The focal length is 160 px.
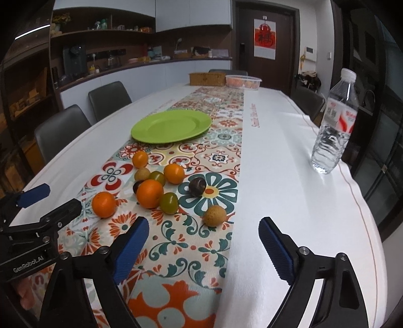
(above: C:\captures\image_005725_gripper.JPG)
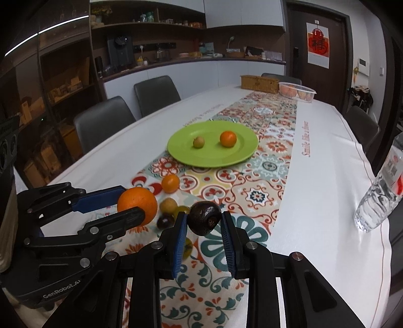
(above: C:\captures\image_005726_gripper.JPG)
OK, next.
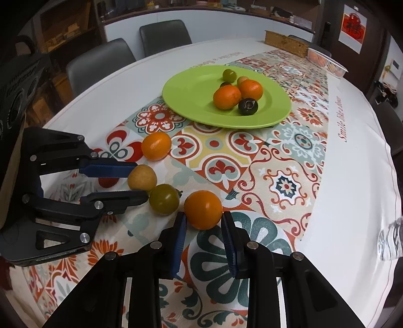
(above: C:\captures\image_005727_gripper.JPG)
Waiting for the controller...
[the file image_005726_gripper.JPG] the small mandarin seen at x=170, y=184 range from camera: 26.1 cm
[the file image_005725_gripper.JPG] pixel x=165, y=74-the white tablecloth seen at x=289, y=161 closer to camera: the white tablecloth seen at x=289, y=161
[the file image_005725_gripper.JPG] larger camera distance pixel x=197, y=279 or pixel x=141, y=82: pixel x=141, y=82
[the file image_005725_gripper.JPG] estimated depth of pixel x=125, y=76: 110.8 cm
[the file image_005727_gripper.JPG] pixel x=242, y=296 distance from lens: 10.1 cm
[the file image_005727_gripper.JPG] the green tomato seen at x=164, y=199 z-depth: 12.8 cm
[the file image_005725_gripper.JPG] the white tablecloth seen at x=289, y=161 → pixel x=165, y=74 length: 209.0 cm
